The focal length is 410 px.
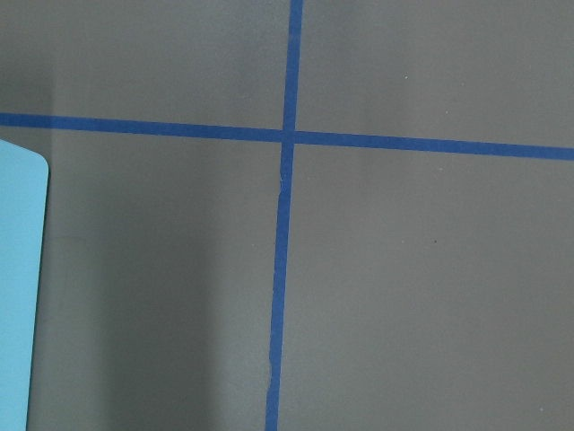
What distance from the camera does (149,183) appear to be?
1.122 ft

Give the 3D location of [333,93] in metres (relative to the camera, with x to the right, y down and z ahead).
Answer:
(0.039, -0.101, 0.347)

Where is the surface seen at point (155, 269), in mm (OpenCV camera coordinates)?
(-109, 46, 344)

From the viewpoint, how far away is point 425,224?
1.161 feet

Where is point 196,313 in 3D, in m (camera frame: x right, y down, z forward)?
(-0.076, 0.084, 0.347)

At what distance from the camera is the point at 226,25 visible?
341 millimetres

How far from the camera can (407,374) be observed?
0.36 m

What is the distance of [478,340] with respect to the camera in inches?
14.13

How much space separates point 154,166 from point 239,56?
4.54 inches

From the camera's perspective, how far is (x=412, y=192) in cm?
35.3

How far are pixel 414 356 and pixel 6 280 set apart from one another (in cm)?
32.3

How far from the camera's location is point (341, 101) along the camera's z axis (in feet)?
1.14

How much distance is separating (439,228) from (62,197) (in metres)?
0.32

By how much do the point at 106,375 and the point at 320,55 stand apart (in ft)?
1.06

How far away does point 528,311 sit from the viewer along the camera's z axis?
0.36m

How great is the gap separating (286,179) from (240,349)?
0.15 meters

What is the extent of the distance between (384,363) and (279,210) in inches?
6.27

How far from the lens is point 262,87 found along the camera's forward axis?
344mm
